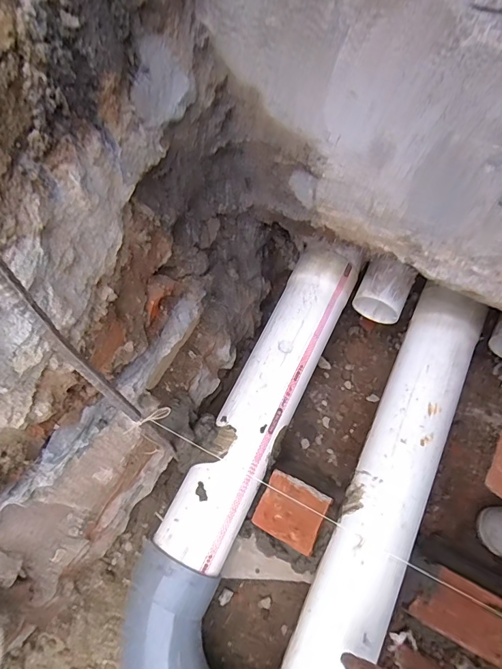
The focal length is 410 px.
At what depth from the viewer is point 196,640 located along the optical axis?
580 mm

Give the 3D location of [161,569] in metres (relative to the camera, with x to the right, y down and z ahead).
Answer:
(-0.124, 0.329, 0.571)

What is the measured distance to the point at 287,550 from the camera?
2.099 feet

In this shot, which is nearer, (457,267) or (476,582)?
(457,267)

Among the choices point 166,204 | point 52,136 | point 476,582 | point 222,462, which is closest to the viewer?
point 52,136

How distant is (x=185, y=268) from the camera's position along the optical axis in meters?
0.627

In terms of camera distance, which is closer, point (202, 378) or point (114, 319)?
point (114, 319)

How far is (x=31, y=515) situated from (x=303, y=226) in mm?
587

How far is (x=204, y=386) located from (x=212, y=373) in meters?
0.030

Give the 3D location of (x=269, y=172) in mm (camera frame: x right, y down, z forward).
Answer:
(26, -236, 591)

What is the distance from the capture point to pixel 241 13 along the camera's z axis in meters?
0.418

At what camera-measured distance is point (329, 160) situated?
52.3 cm

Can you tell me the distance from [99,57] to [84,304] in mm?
223

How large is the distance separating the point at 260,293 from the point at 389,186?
1.214 ft

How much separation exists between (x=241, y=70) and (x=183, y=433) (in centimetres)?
52.1

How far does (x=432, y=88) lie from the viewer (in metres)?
0.393

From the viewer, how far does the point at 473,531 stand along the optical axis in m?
0.811

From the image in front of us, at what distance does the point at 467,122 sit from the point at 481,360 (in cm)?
57.2

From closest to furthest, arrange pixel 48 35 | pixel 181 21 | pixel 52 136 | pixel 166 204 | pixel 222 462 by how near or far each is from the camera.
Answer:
pixel 48 35 → pixel 52 136 → pixel 181 21 → pixel 166 204 → pixel 222 462

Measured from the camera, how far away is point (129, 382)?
570mm

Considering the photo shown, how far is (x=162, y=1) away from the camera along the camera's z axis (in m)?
0.386

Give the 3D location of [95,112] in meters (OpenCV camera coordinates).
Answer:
(-0.140, -0.199, 0.366)

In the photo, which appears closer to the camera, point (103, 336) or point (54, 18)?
point (54, 18)
